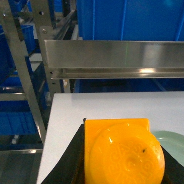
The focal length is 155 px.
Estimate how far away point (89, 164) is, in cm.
6.2
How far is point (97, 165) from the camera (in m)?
0.062
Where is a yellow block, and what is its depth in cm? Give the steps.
Location: (123, 151)
Opposite edges: (84, 151), (162, 151)
Span in the image = 162 - 84 = 78 px
Actual span ≈ 3.2 cm
Depth = focal length · actual span / span in the image = 155 · 3.2 / 78 = 6.4 cm
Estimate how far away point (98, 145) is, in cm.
6.6
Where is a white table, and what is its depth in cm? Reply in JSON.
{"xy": [131, 106], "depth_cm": 45.4}
